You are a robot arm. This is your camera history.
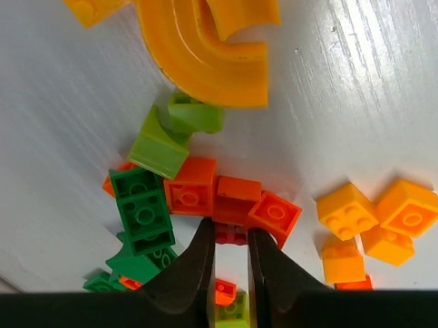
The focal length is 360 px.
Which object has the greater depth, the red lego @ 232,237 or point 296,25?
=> the red lego @ 232,237
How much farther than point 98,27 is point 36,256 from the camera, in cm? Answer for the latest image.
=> approximately 7.7 cm
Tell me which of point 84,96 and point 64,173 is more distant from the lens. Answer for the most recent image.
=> point 64,173
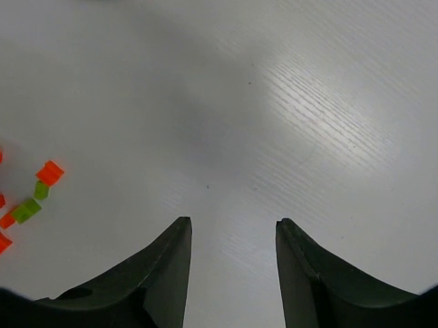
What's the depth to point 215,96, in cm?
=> approximately 28.9 cm
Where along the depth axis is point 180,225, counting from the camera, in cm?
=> approximately 13.5 cm
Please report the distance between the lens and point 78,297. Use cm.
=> approximately 7.2 cm
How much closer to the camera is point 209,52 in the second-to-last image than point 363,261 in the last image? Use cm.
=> 22.1 cm
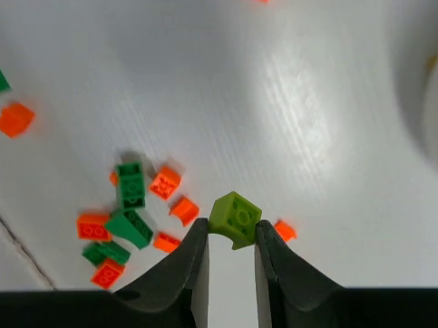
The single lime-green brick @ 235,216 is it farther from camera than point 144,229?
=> no
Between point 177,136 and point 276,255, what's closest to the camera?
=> point 276,255
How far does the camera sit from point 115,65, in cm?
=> approximately 22.8 cm
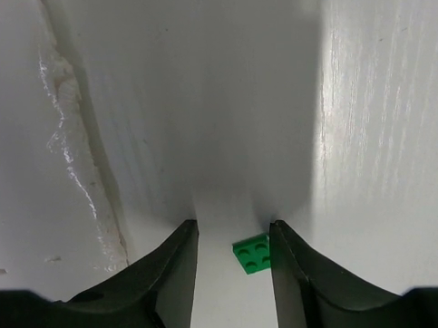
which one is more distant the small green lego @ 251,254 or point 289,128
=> the small green lego @ 251,254
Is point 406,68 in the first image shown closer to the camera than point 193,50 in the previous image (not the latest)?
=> yes
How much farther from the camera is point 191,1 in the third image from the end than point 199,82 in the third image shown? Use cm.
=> 4.3 cm
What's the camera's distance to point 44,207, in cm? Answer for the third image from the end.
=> approximately 32.8 cm
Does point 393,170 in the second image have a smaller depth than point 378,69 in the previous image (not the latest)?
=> no
